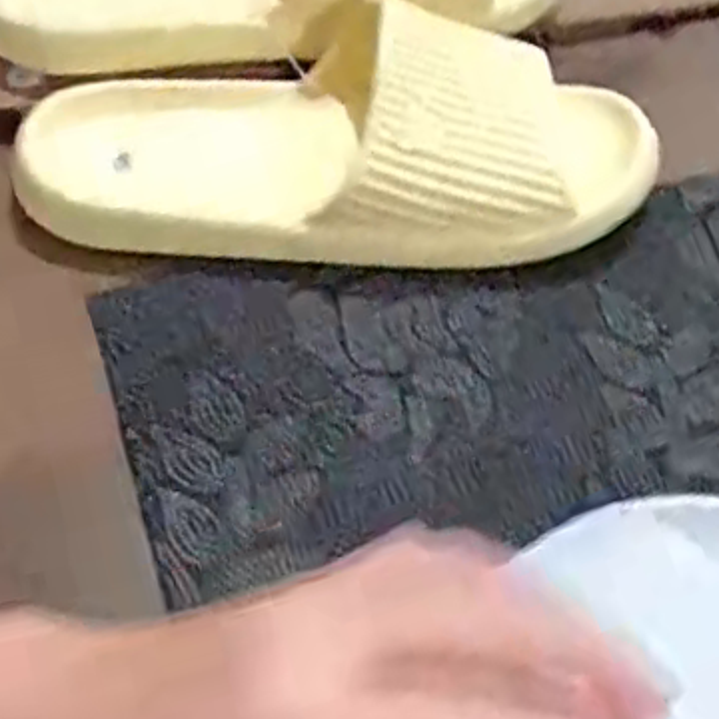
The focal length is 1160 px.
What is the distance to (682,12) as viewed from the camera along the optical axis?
58.5 centimetres

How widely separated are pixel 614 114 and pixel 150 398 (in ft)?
0.756

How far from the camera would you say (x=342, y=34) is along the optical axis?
1.647 ft

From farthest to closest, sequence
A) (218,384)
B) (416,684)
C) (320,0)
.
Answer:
1. (320,0)
2. (218,384)
3. (416,684)

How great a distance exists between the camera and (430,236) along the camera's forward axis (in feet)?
1.498

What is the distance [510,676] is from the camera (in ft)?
0.792

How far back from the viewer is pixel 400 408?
432mm

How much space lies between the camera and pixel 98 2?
56.8 cm

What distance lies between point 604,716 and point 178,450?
20.5 centimetres

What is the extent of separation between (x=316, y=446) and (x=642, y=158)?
0.609 ft

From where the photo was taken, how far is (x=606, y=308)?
466 millimetres

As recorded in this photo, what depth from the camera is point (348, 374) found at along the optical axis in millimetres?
436

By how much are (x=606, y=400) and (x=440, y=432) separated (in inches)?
2.64

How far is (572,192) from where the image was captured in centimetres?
45.8

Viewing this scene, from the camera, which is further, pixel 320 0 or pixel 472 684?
pixel 320 0

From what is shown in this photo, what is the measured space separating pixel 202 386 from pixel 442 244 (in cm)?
11.0

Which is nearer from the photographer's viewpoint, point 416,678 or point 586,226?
point 416,678

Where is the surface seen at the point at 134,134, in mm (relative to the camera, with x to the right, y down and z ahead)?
(-96, -96, 493)

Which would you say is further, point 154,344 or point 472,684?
point 154,344

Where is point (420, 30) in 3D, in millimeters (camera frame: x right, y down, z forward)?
(24, -131, 458)

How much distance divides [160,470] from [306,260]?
0.357ft

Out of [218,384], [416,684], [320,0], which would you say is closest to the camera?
[416,684]

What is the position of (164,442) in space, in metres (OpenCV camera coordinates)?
(-0.068, 0.029, 0.410)
